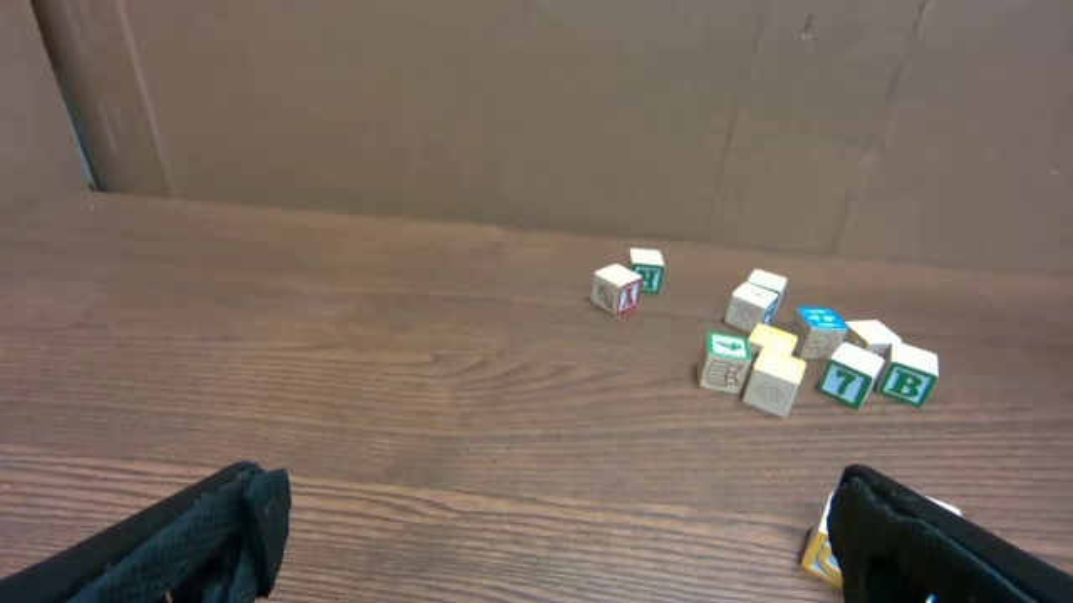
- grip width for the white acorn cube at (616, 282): 40 mm
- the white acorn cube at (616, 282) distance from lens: 460 mm
